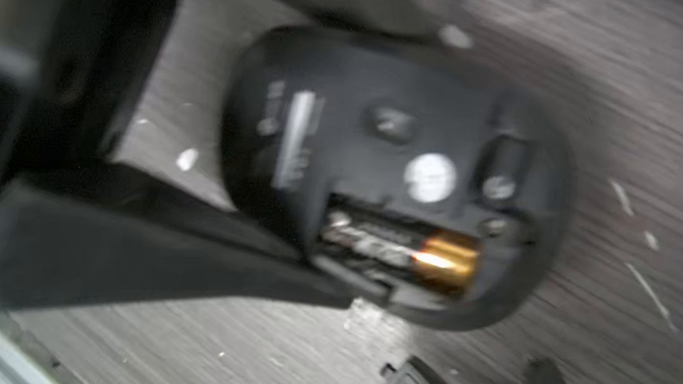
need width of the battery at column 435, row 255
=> about 1.1 cm
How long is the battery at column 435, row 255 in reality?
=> about 3.8 cm
